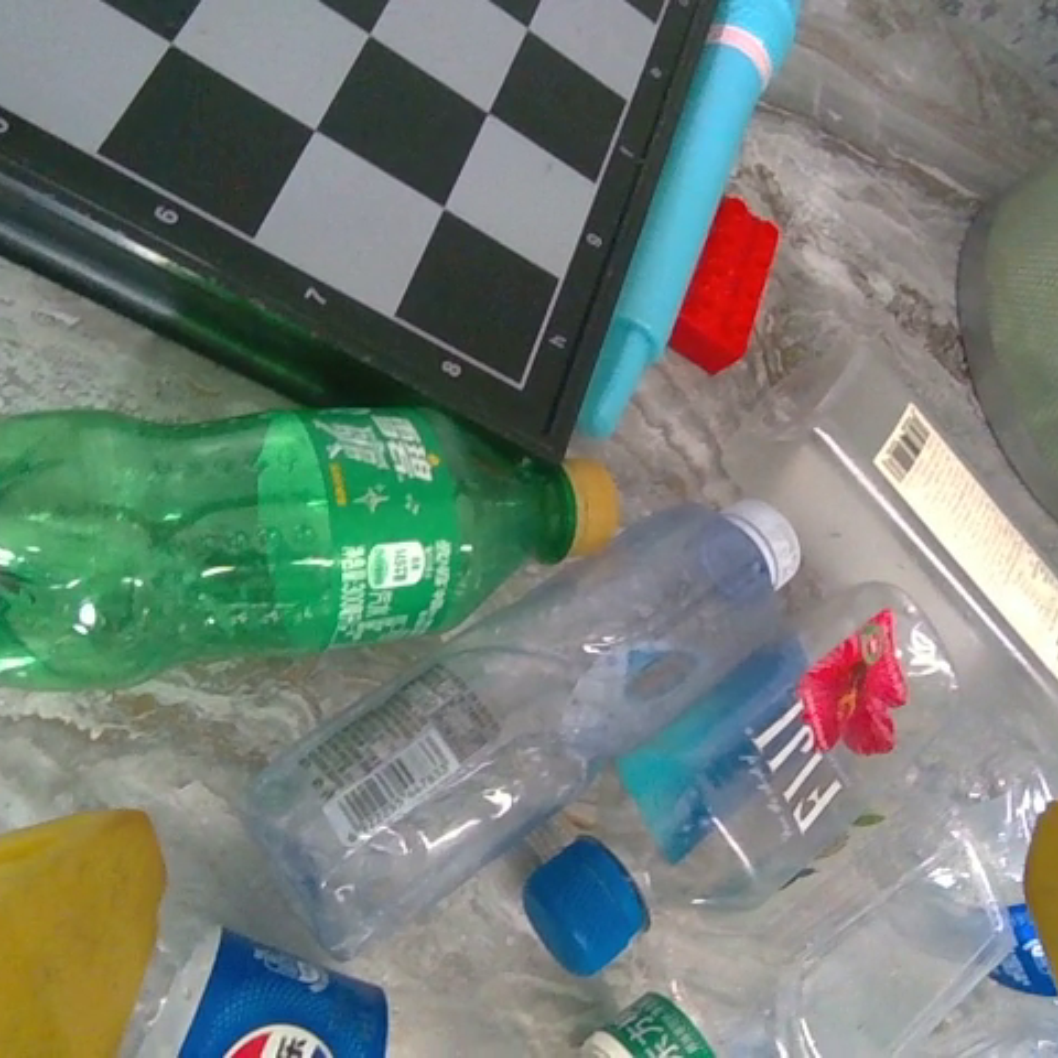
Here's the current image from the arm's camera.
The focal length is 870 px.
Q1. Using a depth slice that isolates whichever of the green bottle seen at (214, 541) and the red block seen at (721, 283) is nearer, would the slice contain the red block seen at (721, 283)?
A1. no

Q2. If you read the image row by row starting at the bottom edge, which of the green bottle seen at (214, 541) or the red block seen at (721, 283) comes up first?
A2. the green bottle

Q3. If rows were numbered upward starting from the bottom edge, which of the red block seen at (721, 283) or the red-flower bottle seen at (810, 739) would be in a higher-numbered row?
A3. the red block

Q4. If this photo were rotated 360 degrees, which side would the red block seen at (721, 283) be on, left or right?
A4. right

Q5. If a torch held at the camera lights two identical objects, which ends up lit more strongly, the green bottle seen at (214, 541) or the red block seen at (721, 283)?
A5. the green bottle

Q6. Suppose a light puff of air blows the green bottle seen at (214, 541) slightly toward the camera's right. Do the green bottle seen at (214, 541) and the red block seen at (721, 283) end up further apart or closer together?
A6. closer together

